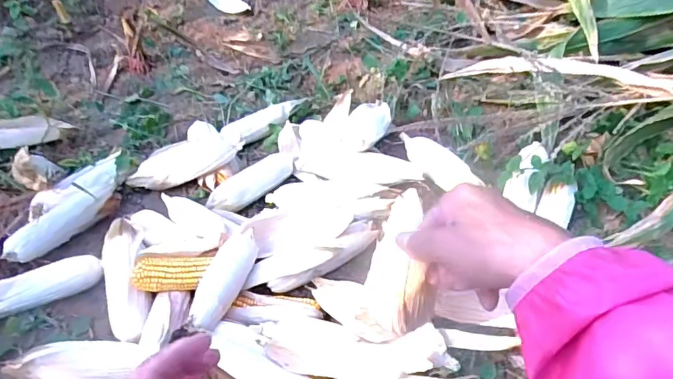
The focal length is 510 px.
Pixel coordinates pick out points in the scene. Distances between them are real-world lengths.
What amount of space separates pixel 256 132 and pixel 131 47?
0.46 m

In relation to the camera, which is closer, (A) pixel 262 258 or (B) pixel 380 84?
(A) pixel 262 258

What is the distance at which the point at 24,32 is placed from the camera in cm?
145.8

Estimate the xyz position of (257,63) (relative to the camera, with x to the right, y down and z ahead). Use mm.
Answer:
(-204, -322, 1343)

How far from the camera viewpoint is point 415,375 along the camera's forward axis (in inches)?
25.72

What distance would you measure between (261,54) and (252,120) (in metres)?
0.36

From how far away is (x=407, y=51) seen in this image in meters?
1.20

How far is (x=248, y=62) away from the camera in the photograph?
135.2cm

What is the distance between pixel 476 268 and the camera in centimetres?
29.1

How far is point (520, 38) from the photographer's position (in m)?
1.16

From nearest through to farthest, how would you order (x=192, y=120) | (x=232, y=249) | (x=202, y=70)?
(x=232, y=249), (x=192, y=120), (x=202, y=70)

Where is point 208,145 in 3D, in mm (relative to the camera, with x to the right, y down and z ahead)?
(-245, -83, 983)

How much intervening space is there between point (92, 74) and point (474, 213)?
1.28 meters

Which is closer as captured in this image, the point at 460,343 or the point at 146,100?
the point at 460,343

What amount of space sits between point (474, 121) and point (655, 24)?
0.41m

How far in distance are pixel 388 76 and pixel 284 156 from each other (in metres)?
0.32

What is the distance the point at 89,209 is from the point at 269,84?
1.676 ft

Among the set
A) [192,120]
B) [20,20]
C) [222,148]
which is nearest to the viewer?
[222,148]

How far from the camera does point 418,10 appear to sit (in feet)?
4.57

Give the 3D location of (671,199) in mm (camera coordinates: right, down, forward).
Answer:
(512, 17, 771)

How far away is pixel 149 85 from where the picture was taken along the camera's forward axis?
4.194 ft

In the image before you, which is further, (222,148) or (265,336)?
(222,148)

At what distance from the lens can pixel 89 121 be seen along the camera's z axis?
121.5 cm
